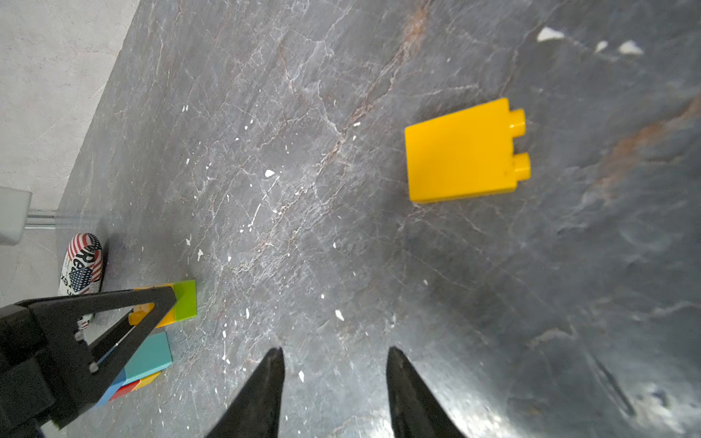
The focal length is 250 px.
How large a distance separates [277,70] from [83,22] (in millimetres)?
376

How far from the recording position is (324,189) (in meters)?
0.153

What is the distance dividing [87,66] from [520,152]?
57.8 centimetres

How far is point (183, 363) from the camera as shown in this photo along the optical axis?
0.787 feet

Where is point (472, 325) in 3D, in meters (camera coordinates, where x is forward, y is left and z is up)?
(0.107, -0.059, -0.043)

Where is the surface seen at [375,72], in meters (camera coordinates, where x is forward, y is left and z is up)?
(0.136, -0.021, 0.076)

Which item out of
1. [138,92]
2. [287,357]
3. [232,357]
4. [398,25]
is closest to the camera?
[398,25]

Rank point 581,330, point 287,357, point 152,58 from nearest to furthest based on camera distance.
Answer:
point 581,330 < point 287,357 < point 152,58

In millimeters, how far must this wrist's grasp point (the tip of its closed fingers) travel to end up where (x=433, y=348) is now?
50

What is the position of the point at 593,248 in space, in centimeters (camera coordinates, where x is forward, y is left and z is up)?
(8.7, -9.1, -1.0)

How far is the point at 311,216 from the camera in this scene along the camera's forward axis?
0.158 metres

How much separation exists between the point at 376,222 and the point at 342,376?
8.6 centimetres

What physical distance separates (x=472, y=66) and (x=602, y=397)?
12.8 centimetres

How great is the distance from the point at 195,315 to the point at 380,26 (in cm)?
25.8

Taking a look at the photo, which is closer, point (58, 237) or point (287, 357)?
point (287, 357)

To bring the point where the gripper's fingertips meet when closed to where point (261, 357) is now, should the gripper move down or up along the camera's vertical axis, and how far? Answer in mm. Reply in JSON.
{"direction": "down", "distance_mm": 44}

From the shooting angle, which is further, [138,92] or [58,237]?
[58,237]

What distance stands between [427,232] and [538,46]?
0.082 m

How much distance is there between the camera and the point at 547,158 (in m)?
0.095

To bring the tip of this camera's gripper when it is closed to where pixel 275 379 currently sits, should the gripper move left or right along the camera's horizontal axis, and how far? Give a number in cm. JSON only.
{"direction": "left", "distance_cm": 2.2}

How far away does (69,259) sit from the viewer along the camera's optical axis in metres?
0.353

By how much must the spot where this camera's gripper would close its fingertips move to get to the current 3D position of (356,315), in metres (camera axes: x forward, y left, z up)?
(0.043, -0.010, 0.000)

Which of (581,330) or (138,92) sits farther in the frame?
(138,92)

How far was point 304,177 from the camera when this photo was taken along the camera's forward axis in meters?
0.162

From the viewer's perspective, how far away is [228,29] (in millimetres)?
214

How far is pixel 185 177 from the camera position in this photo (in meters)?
0.249

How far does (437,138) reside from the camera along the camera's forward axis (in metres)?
0.103
